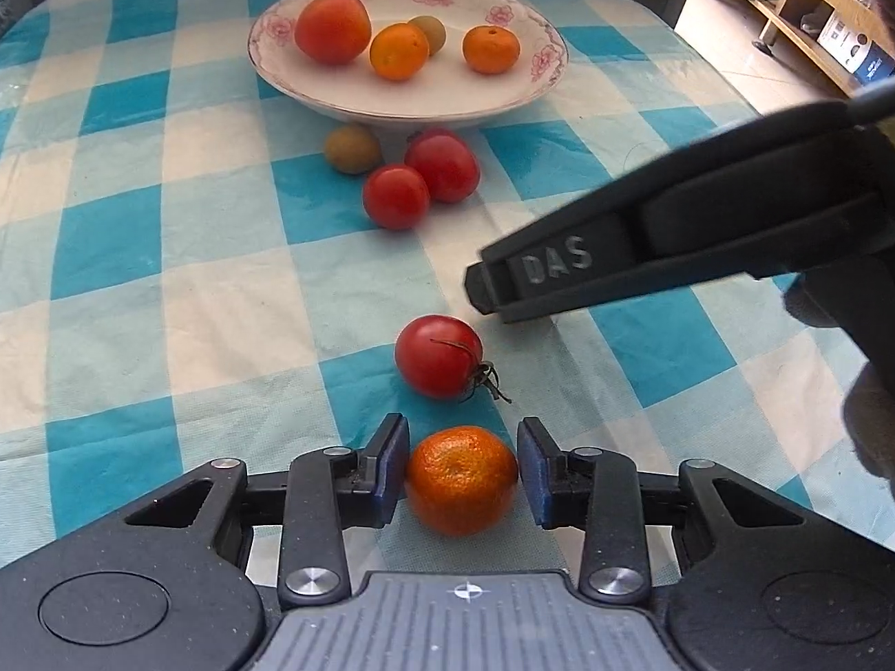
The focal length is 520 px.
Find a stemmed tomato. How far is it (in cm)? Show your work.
Pixel: (440, 356)
Endpoints: (450, 398), (455, 318)
Span in pixels = √((455 − 450)² + (398 − 318)²) = 80 px
Physical span ≈ 2.7 cm
Depth = focal length × physical span ÷ span in pixels = 520 × 2.7 ÷ 80 = 17.6 cm
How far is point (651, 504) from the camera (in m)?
0.095
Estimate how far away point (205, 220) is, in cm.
20.5
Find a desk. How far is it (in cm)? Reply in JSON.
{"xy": [124, 259], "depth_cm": 18.5}
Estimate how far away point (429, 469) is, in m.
0.131
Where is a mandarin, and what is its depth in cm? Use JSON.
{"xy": [462, 479], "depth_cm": 12.8}
